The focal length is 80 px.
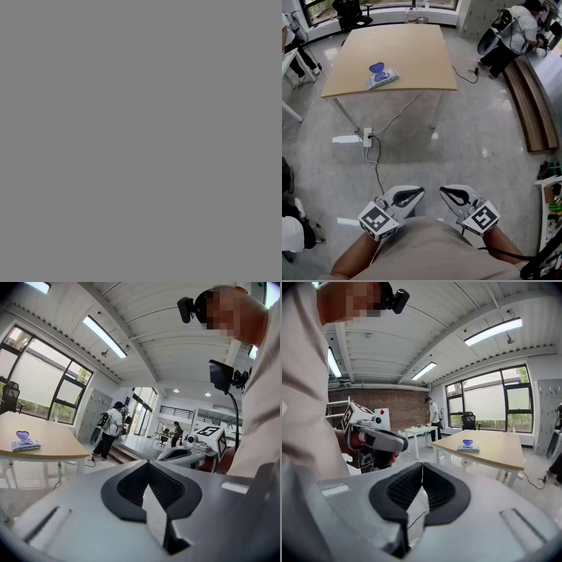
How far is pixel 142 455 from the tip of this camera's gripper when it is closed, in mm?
2628

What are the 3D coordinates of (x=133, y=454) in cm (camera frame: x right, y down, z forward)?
(-22.2, 101.6, 248.3)

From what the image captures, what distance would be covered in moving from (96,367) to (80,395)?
1.221 m

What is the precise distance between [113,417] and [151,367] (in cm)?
184.7

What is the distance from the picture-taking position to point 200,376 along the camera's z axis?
179.5 cm

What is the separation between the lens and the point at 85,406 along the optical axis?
2.517 meters

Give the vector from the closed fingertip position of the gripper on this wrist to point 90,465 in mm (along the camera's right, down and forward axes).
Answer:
(-1143, 931, 1522)

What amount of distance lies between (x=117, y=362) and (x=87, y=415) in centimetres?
208.1

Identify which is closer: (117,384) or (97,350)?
(97,350)

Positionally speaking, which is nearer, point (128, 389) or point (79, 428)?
point (79, 428)

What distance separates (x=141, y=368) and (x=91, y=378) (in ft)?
6.622

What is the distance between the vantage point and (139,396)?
5005mm

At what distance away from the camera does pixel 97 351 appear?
2.073m

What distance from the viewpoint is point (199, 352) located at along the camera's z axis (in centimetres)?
113.0

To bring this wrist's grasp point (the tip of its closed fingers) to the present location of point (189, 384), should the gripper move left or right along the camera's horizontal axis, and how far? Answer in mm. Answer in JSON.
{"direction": "right", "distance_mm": 1506}

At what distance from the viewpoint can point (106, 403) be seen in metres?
3.088

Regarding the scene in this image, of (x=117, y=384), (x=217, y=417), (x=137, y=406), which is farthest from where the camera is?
(x=137, y=406)

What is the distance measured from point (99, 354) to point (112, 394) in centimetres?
178.5

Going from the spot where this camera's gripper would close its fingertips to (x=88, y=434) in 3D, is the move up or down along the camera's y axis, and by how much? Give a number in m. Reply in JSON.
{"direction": "down", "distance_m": 0.397}

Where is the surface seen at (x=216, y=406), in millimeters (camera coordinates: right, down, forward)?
(5510, -1086, 4465)

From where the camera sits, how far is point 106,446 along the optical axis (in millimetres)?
1973

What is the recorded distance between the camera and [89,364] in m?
2.458

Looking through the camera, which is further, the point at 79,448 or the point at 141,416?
the point at 141,416

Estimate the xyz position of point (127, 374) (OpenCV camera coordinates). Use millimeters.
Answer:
(-537, -1960, 3145)

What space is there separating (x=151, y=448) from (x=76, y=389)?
386.5 cm

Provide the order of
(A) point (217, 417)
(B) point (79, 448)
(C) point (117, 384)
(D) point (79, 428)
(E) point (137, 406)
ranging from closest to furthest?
1. (B) point (79, 448)
2. (A) point (217, 417)
3. (D) point (79, 428)
4. (C) point (117, 384)
5. (E) point (137, 406)

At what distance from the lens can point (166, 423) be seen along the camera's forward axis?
5560 millimetres
